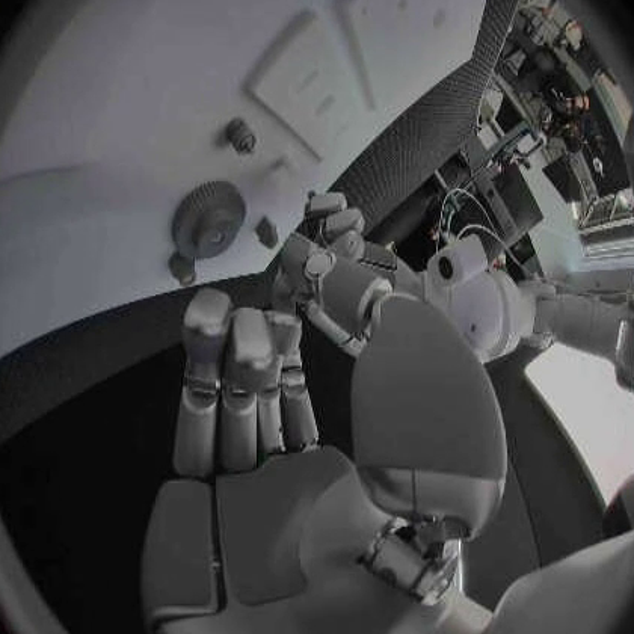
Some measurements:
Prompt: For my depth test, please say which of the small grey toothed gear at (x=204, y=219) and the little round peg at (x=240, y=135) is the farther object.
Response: the small grey toothed gear

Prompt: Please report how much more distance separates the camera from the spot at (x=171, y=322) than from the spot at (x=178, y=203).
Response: 11.2 cm

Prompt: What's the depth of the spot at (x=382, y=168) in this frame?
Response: 29.2 cm

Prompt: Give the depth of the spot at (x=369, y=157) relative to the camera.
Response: 24.1 cm

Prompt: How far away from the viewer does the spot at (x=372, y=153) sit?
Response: 23.5 cm

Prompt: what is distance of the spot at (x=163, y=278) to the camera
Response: 15.3 cm

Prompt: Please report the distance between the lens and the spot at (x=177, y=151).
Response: 8.4 cm

